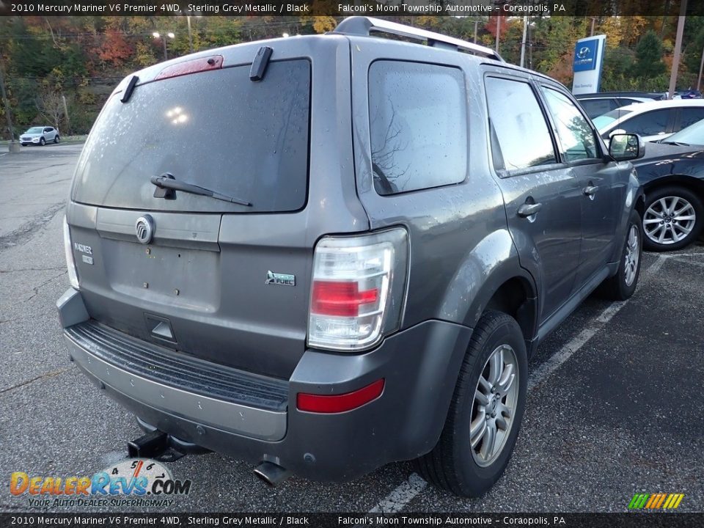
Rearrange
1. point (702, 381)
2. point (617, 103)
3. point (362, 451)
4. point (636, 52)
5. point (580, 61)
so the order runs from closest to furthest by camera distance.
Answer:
1. point (362, 451)
2. point (702, 381)
3. point (617, 103)
4. point (580, 61)
5. point (636, 52)

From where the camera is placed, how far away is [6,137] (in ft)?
165

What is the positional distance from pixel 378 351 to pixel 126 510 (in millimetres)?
1520

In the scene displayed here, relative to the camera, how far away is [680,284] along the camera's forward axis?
196 inches

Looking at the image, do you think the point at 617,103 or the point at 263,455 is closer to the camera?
the point at 263,455

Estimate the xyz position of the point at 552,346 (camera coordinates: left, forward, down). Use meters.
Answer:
(-1.51, 3.71, 0.62)

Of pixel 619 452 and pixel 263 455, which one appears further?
pixel 619 452

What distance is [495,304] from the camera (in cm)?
242

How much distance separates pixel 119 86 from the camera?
2.46 m

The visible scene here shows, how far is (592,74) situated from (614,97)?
1002 cm

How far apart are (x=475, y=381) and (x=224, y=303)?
40.8 inches

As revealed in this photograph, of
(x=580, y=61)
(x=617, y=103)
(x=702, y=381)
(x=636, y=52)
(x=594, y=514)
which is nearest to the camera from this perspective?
(x=594, y=514)

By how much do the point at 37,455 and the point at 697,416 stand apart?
11.7 ft

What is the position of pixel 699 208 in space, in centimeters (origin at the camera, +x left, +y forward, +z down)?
(-419, 595, -67)

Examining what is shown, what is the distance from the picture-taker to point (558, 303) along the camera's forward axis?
2.99 meters

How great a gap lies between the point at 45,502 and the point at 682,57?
252 ft

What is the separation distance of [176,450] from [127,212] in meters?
1.00

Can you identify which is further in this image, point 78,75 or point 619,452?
point 78,75

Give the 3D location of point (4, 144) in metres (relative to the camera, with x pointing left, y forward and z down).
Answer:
(29.60, 42.06, -10.20)

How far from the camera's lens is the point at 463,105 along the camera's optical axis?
2.19 m

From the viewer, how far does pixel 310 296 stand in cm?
160

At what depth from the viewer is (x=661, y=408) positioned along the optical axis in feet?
9.36

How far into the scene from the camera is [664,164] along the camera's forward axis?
596 centimetres
